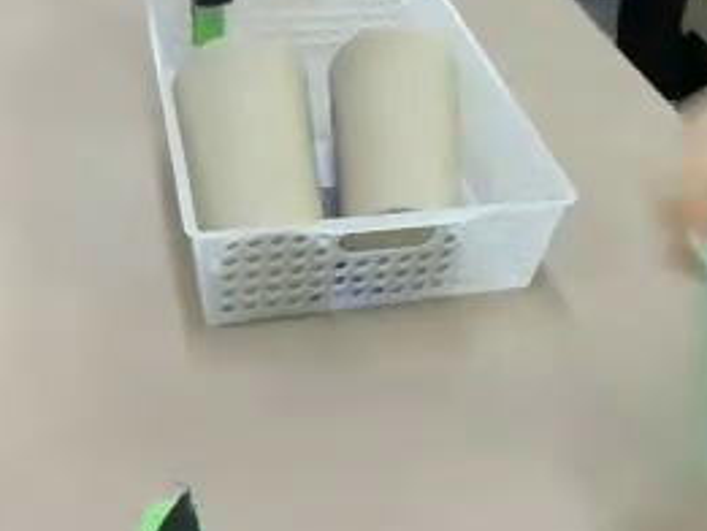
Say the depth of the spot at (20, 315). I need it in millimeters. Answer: about 525 mm
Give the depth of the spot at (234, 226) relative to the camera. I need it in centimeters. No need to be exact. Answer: about 52 cm
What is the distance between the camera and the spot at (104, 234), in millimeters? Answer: about 584 mm
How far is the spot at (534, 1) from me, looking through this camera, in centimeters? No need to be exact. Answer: about 90 cm
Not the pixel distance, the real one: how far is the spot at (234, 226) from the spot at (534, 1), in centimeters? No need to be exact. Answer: about 50 cm
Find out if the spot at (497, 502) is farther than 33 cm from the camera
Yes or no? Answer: yes
